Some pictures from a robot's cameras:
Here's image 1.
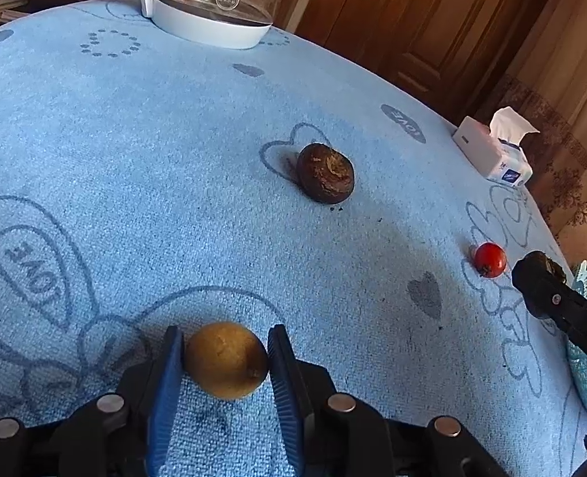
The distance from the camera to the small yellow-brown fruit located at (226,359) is 4 in.
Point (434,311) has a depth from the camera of 8 in.
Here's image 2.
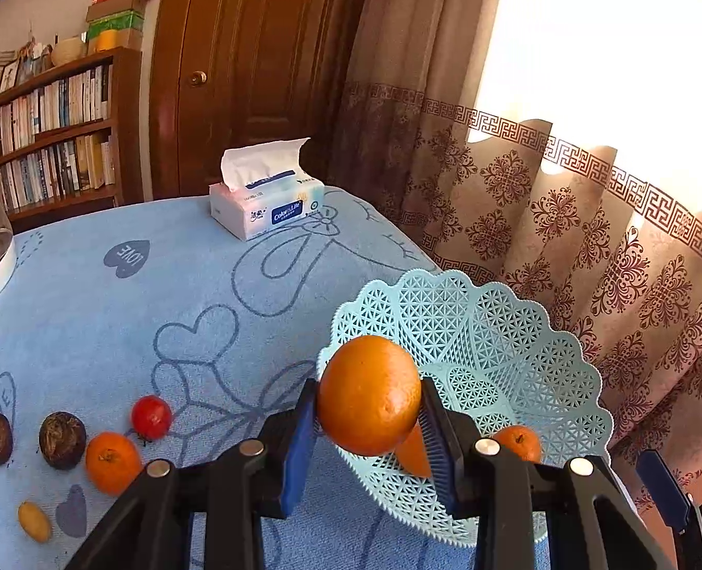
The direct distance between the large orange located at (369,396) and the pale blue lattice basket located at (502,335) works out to 8 in.
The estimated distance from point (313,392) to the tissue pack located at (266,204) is 12 in.
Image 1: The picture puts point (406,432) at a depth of 3 in.
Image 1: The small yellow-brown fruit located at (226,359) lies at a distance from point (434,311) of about 6 in.
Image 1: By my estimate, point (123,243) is 5 in from the camera.
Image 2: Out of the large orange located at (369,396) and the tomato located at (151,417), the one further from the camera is the tomato.
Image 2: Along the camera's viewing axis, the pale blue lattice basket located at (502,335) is 10 in out.
